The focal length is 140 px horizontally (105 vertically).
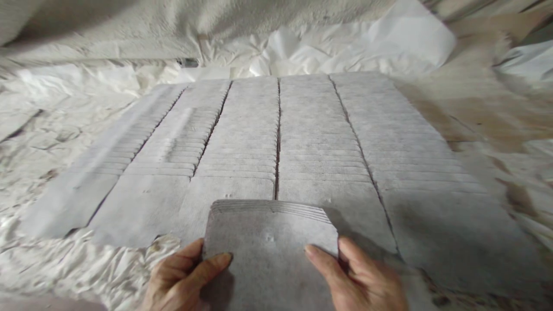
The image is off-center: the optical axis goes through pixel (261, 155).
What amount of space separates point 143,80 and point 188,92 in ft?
1.06

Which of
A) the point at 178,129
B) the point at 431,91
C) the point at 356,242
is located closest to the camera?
the point at 356,242

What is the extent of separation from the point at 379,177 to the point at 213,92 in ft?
1.74

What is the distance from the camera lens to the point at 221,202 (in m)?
0.18

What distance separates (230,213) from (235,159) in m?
0.14

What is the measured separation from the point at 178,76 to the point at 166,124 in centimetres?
37.5

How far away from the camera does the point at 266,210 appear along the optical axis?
0.641 feet

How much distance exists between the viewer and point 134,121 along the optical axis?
403mm

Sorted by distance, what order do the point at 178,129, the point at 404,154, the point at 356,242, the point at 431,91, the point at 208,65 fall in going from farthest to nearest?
the point at 208,65 > the point at 431,91 > the point at 178,129 > the point at 404,154 > the point at 356,242

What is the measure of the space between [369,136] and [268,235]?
12.33 inches

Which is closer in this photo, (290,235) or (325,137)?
(290,235)

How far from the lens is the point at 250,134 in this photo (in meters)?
0.33

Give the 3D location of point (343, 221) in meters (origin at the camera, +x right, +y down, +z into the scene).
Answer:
(0.123, 0.133, 0.209)

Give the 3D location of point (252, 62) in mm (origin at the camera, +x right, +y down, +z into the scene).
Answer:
(-34, -466, 522)

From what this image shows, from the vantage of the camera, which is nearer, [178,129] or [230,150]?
[230,150]

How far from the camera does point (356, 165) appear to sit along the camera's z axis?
10.10 inches

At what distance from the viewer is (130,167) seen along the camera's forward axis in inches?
11.89

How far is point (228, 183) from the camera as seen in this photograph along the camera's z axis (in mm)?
259

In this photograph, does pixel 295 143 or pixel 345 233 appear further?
pixel 295 143

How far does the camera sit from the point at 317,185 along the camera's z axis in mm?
243

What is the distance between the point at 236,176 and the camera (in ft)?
0.87

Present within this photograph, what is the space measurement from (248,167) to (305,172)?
10.9 centimetres

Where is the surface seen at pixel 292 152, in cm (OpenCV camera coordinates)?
(6.3, -0.8, 28.8)
